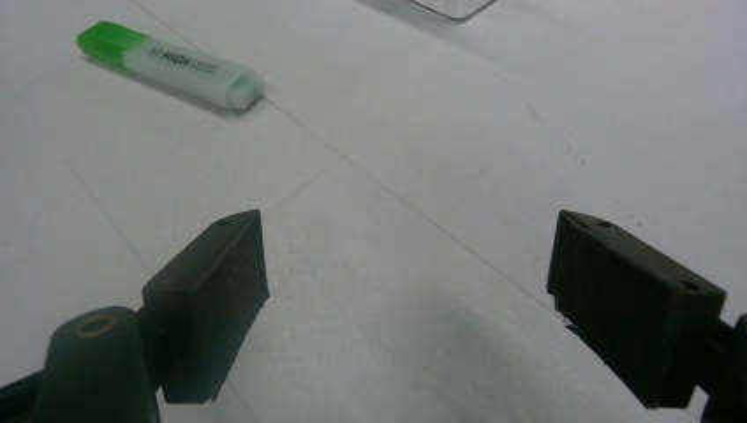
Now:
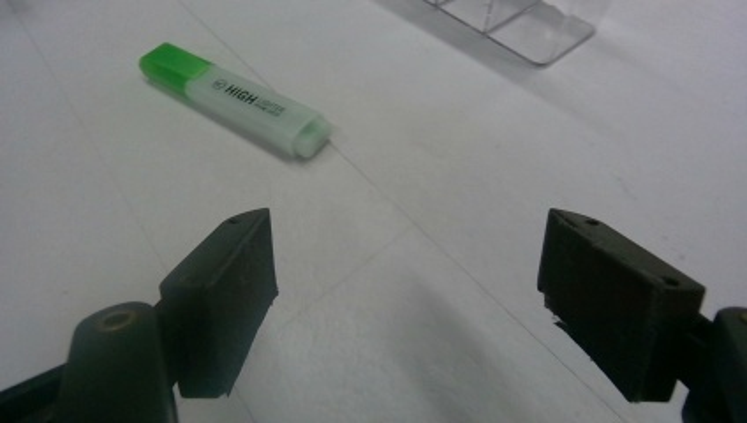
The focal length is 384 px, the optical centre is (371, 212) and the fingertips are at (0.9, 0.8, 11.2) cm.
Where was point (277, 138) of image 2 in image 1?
[211, 93]
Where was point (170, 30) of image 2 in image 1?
[108, 14]
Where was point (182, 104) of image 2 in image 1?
[121, 76]
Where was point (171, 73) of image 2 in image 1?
[108, 45]
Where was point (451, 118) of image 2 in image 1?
[377, 69]
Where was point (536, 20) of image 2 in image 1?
out of view
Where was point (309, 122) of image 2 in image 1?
[240, 76]
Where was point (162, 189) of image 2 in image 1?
[103, 149]
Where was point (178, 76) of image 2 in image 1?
[115, 47]
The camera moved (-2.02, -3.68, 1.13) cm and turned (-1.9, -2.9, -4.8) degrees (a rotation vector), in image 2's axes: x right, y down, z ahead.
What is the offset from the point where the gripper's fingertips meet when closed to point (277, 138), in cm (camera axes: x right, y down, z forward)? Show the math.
Same point in image 1: (211, 93)
Lens distortion: small
Corrected for the turn = (211, 93) rotated by (1.9, 2.9, 4.8) degrees = (243, 69)
Parallax in y = 69 − 138 = -69 px
Pixels from centre = 69 − 212 = -143 px
Depth = (focal length × move down − pixels from centre × move ahead) ÷ parallax = (384 × (-3.68) − (-143) × 1.13) ÷ (-69) = (-1413.12 − (-161.59)) ÷ (-69) = -1251.53 ÷ (-69) = 18.1 cm
Right of the camera = (x − centre x) × depth ÷ focal length = (277 − 371) × 18.1 ÷ 384 = -4.4 cm
Down from the camera = (y − centre y) × depth ÷ focal length = (138 − 212) × 18.1 ÷ 384 = -3.5 cm
From the fingertips = (right, down, depth) − fingertips = (-4.4, -3.5, 18.1) − (0.9, 0.8, 11.2) = (-5.3, -4.3, 6.9) cm
Would the fingertips close on that exact spot? no
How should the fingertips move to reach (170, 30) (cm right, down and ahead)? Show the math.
Same point in image 1: (108, 14)
Lens distortion: small
Corrected for the turn = (108, 14) rotated by (1.9, 2.9, 4.8) degrees = (149, -16)
Parallax in y = -16 − 30 = -46 px
Pixels from centre = -16 − 212 = -228 px
Depth = (focal length × move down − pixels from centre × move ahead) ÷ parallax = (384 × (-3.68) − (-228) × 1.13) ÷ (-46) = (-1413.12 − (-257.64)) ÷ (-46) = -1155.48 ÷ (-46) = 25.1 cm
Right of the camera ≈ -13.4 cm
Down from the camera ≈ -12.0 cm
From the fingertips = (right, down, depth) − fingertips = (-13.4, -12.0, 25.1) − (0.9, 0.8, 11.2) = (-14.3, -12.8, 13.9) cm
Would the fingertips close on that exact spot? no
